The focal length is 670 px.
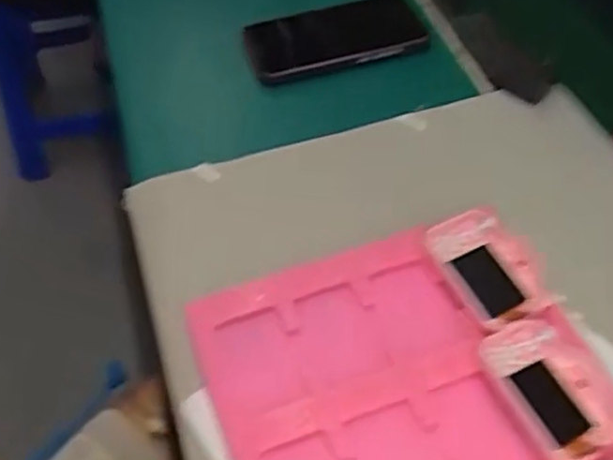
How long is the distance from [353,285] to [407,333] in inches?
1.89

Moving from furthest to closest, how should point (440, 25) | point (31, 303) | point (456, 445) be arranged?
point (31, 303)
point (440, 25)
point (456, 445)

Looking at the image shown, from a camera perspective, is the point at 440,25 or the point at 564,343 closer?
the point at 564,343

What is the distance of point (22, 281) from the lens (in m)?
1.472

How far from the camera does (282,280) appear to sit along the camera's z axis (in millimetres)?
451

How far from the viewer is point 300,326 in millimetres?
432

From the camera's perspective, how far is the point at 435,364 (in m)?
0.419

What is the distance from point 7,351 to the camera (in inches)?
58.29

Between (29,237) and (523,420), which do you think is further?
(29,237)

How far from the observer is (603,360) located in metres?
0.417

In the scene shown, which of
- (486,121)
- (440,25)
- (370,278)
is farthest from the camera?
(440,25)

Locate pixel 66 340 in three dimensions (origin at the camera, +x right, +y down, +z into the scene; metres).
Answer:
(-0.512, 0.235, 1.436)

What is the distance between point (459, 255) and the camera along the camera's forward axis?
0.458 meters

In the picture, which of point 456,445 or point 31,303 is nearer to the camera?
point 456,445

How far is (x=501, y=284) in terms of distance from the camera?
17.99 inches

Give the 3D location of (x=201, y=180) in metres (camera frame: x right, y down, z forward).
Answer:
(-0.082, -0.039, 0.520)

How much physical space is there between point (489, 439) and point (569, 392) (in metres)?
0.059

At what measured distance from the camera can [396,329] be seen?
0.431 metres

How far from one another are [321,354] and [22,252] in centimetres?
122.7

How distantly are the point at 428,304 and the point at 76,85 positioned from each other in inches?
53.23

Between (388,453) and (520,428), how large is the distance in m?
0.078

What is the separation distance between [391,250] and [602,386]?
0.155m

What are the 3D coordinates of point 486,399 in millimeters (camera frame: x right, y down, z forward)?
(108, 101, 406)
